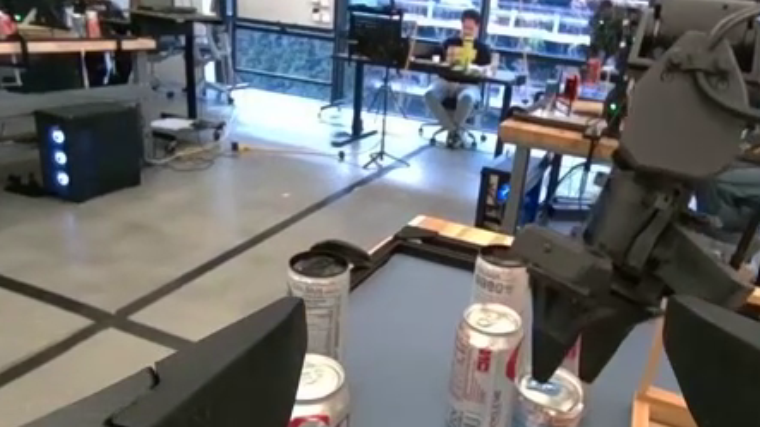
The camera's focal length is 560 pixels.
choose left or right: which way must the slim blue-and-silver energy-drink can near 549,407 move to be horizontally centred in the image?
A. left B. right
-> A.
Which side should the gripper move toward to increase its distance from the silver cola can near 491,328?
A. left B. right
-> A.
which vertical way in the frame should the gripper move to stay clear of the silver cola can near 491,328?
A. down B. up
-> B.
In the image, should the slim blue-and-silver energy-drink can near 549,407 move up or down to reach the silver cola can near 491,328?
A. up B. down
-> A.
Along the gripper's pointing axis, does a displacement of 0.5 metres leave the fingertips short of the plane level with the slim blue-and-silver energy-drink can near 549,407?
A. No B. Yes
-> A.
